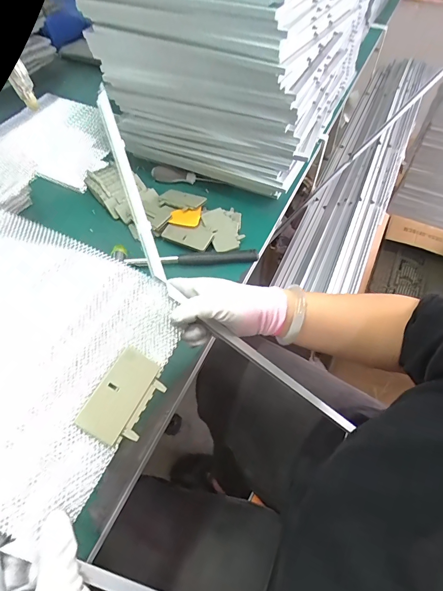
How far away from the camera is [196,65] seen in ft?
1.587

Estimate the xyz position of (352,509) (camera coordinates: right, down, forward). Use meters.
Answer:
(0.104, 0.170, 0.277)

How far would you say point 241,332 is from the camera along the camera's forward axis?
0.422 meters

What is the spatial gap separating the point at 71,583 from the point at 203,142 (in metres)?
0.582

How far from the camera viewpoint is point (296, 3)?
1.533 ft

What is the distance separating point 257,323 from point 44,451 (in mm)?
245

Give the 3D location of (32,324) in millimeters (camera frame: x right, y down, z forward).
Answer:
(-195, 30, 360)

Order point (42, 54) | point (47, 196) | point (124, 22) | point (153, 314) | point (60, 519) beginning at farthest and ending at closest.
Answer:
1. point (42, 54)
2. point (47, 196)
3. point (124, 22)
4. point (153, 314)
5. point (60, 519)

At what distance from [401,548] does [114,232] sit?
0.574m

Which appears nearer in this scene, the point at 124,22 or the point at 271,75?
the point at 271,75

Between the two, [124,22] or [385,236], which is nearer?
[124,22]

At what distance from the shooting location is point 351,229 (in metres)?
0.968

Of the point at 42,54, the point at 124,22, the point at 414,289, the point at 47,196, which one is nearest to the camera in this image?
the point at 124,22

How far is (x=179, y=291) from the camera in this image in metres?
0.398

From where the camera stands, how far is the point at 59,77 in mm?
1000

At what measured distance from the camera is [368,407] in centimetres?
58.5

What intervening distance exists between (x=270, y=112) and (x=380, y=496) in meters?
0.485

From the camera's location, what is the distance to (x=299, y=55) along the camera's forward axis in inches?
20.35

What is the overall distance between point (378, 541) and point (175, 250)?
46.6 cm

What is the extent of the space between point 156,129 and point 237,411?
1.752 feet

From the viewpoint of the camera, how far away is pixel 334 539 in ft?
0.905

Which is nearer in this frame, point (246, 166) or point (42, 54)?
point (246, 166)

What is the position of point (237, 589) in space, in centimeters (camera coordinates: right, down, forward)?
(2.0, 35.8, 42.7)
